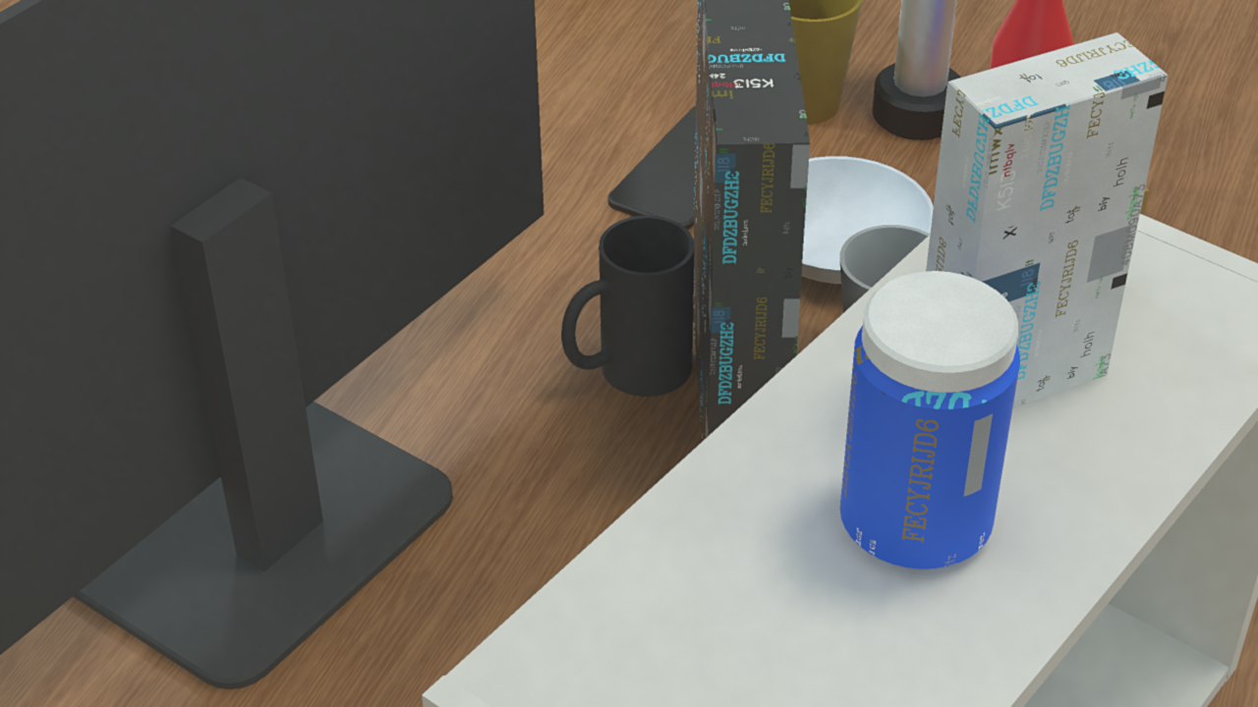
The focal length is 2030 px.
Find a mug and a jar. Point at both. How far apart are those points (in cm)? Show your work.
Mug: pixel (640, 306), depth ~ 137.8 cm
Jar: pixel (929, 418), depth ~ 84.6 cm
Gap across the image ~ 13.1 cm
Depth gap = 137.8 - 84.6 = 53.2 cm
Distance = sqrt(gap across the image**2 + depth gap**2) = sqrt(13.1**2 + 53.2**2) = 54.8 cm
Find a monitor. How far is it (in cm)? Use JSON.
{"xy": [233, 296], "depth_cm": 116.1}
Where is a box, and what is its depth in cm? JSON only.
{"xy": [1050, 197], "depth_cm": 90.6}
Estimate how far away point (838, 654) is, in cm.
87.9
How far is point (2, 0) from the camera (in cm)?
182.8
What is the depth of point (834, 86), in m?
1.656
